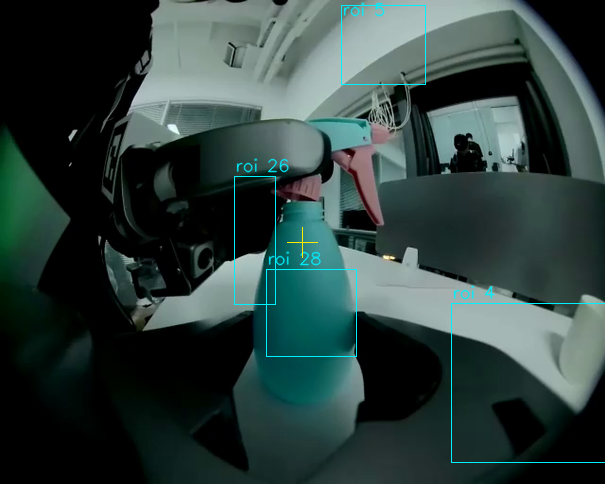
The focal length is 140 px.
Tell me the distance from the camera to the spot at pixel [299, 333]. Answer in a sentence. The range from the camera to the spot at pixel [299, 333] is 6.4 centimeters.
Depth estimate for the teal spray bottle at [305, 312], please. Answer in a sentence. In this image, the depth of the teal spray bottle at [305, 312] is roughly 6.5 centimeters.
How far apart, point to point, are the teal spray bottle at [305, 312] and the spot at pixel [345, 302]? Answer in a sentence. The real-world distance between the teal spray bottle at [305, 312] and the spot at pixel [345, 302] is approximately 2.3 centimeters.
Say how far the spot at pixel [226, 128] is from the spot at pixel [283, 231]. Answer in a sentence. A string stretched from the spot at pixel [226, 128] to the spot at pixel [283, 231] would measure 5.8 centimeters.
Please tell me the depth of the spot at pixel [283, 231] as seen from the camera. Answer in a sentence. Along the camera's viewing axis, the spot at pixel [283, 231] is 7.6 centimeters out.
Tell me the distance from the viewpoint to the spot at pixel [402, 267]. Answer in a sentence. The scene depth at the spot at pixel [402, 267] is 35.0 centimeters.
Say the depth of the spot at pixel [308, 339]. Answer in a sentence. The image puts the spot at pixel [308, 339] at a depth of 6.4 centimeters.
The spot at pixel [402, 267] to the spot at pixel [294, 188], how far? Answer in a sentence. The straight-line distance between the spot at pixel [402, 267] and the spot at pixel [294, 188] is 40.6 centimeters.
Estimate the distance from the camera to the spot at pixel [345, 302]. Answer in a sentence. By my estimate, the spot at pixel [345, 302] is 7.3 centimeters from the camera.
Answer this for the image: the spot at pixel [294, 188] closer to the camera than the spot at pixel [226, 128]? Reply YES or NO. NO
